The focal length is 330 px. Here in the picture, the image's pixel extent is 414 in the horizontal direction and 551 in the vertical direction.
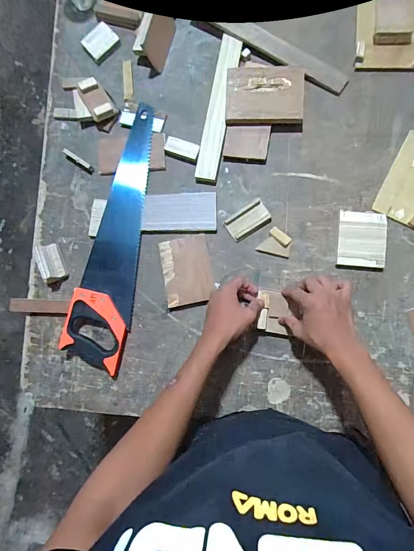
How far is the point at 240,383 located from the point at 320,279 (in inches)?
9.64

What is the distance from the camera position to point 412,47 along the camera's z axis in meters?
0.640

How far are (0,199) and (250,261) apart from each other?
1.541m

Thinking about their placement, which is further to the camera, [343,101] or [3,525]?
[3,525]

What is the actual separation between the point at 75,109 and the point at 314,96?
19.16 inches

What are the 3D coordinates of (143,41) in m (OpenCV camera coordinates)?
(-0.123, -0.449, 0.637)

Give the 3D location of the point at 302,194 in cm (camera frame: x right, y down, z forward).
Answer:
(18.7, -15.9, 65.0)

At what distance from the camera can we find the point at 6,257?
165.0 cm

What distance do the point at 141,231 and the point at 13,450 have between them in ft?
4.994

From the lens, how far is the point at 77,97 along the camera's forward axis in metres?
0.684

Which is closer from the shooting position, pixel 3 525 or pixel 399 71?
pixel 399 71

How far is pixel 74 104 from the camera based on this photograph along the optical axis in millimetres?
697

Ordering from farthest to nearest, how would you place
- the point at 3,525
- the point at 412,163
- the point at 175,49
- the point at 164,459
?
the point at 3,525 → the point at 175,49 → the point at 412,163 → the point at 164,459

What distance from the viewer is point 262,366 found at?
629 mm

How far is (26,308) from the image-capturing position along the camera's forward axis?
2.247ft

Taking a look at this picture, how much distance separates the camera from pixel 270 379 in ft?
2.053

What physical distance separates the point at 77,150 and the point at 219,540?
0.695 m

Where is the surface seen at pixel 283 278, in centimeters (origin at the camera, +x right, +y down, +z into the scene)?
(14.6, 0.5, 63.4)

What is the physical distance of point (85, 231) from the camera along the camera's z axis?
67.4 cm

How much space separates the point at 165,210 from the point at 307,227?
0.281m

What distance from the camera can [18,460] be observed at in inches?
61.70

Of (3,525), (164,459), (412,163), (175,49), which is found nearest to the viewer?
(164,459)

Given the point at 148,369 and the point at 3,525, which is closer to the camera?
the point at 148,369
